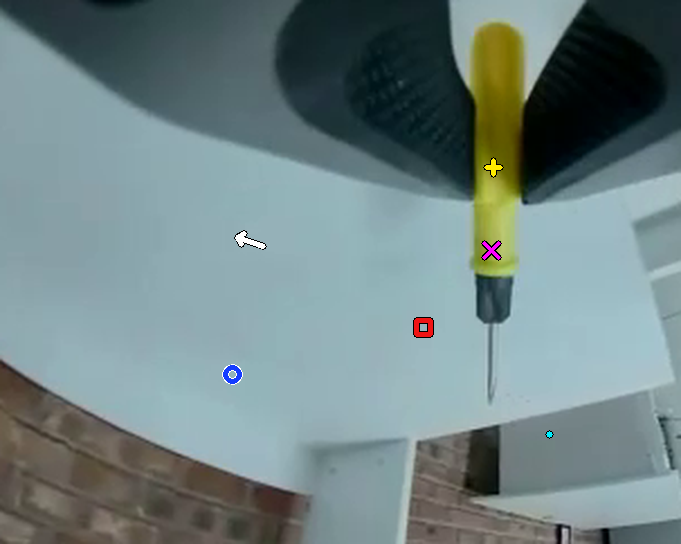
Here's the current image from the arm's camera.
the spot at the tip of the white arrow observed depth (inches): 10.6
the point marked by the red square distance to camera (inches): 10.8
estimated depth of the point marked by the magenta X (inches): 4.2
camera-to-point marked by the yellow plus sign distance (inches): 4.1
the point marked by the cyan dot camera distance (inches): 29.9
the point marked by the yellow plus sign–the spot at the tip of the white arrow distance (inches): 8.0
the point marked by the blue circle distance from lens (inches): 17.1
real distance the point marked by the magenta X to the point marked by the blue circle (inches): 15.7
